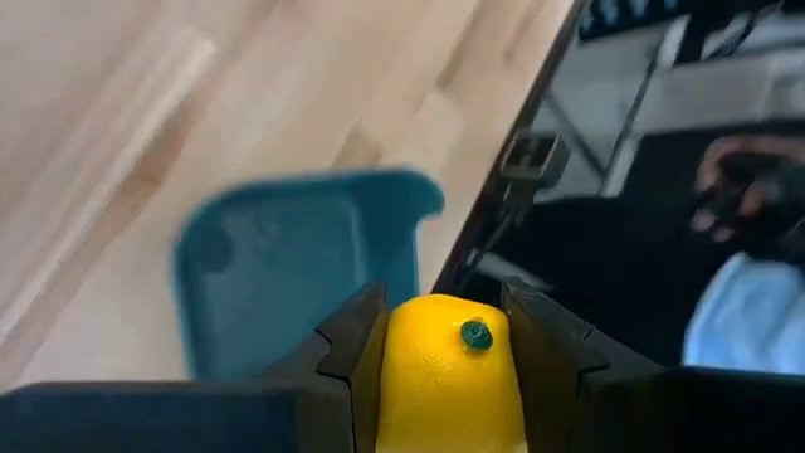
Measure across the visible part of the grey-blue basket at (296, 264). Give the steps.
Physical size: about 14.2 cm
Opposite edges: (176, 290), (416, 258)
Apparent size = sqrt((416 - 176)^2 + (290 - 258)^2) = 242 px
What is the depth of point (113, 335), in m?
0.214
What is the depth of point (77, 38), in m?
0.192
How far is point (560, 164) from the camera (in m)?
0.339
